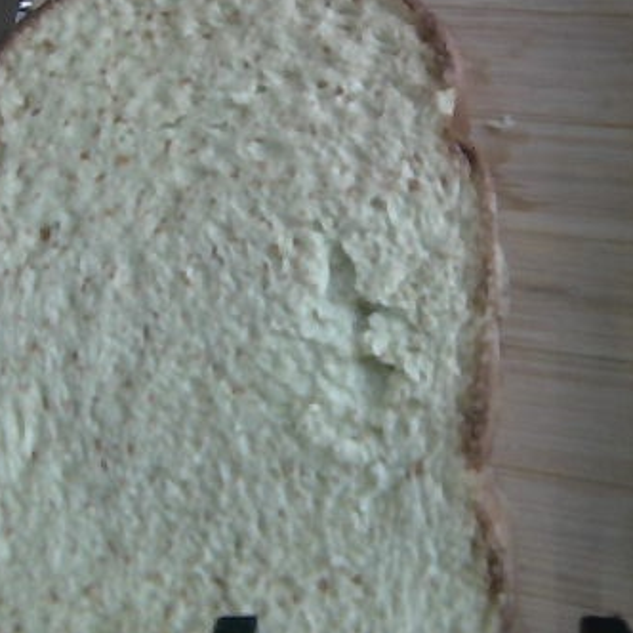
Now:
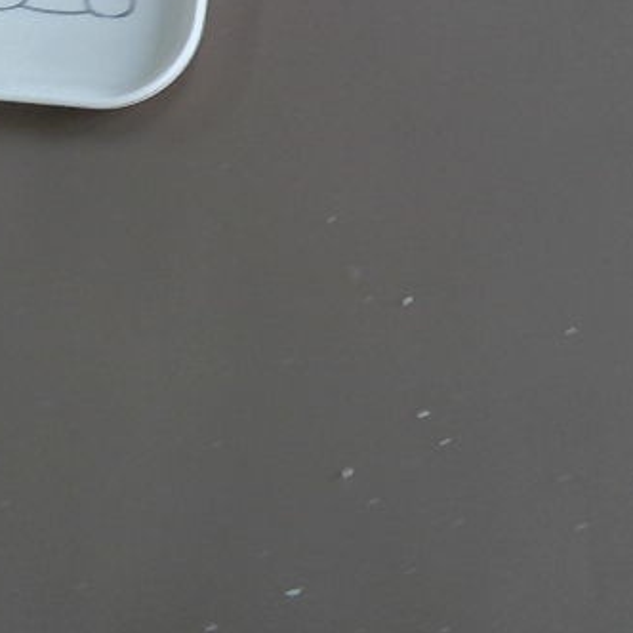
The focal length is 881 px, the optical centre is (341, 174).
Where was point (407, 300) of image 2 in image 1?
out of view
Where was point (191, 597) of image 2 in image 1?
out of view
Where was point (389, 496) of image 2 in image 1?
out of view
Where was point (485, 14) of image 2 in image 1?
out of view
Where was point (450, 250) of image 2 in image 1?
out of view
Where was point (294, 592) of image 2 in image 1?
out of view
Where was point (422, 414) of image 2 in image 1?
out of view
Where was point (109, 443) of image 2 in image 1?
out of view
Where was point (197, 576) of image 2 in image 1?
out of view
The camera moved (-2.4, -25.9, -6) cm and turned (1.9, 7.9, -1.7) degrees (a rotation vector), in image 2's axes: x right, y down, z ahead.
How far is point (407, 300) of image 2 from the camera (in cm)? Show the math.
Match in image 1: out of view, so can't triangulate
Estimated depth ≈ 29.5 cm
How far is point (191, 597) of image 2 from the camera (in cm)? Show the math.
Match in image 1: out of view, so can't triangulate
Estimated depth ≈ 28.6 cm
